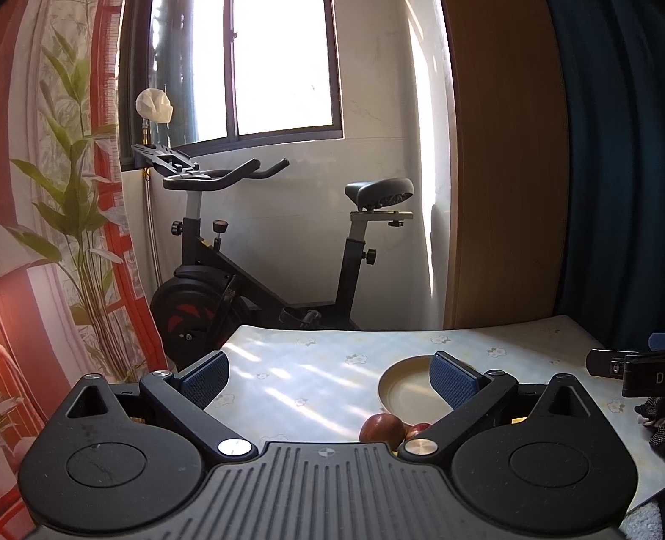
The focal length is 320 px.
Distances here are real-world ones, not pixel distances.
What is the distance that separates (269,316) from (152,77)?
4.444ft

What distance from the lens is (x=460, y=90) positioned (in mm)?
546

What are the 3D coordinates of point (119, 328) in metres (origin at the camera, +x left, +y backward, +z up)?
(0.570, -0.695, -0.153)

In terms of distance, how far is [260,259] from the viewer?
4.398 feet

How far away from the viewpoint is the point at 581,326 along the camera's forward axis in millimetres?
646

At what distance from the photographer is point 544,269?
663 mm

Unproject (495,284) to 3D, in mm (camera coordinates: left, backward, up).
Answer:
(-392, -686, -32)

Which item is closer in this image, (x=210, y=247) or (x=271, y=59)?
(x=210, y=247)

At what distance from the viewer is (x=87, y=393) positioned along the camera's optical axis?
7.0 cm

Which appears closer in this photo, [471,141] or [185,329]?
[471,141]

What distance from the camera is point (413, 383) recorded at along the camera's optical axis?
1.736 ft

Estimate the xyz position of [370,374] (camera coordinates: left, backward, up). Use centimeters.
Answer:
(-7.2, -57.3, -19.7)

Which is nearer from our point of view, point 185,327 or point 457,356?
point 457,356

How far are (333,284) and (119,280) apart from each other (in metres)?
0.863

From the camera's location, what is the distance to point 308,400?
20.29 inches

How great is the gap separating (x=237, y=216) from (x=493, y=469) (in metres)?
1.343

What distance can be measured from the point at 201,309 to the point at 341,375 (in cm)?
72.9

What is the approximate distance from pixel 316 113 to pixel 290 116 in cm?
11.7

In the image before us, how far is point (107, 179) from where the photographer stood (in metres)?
0.655

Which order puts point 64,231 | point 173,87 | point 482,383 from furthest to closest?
point 173,87
point 64,231
point 482,383

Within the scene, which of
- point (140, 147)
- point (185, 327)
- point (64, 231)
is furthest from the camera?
point (185, 327)

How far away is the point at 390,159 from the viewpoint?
116.7 centimetres

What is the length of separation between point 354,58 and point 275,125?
0.464 m
